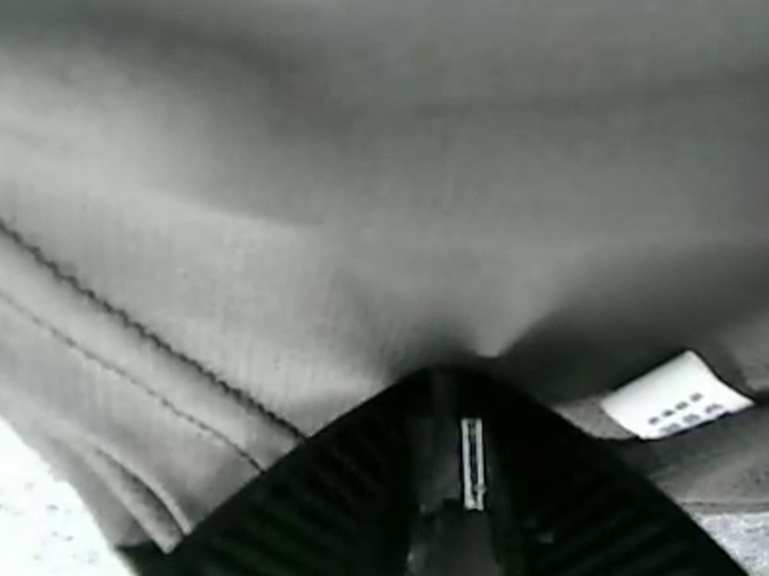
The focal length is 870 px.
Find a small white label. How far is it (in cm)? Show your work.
Location: (675, 399)
Endpoints: (613, 420), (720, 377)
Apparent size = √((720 − 613)² + (420 − 377)²) = 115 px
Real size ≈ 2.0 cm
Distance from the camera = focal length × real size / apparent size = 870 × 2.0 / 115 = 15.1 cm
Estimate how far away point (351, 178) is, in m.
0.118
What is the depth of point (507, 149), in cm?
11.5
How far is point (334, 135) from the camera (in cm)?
11.5
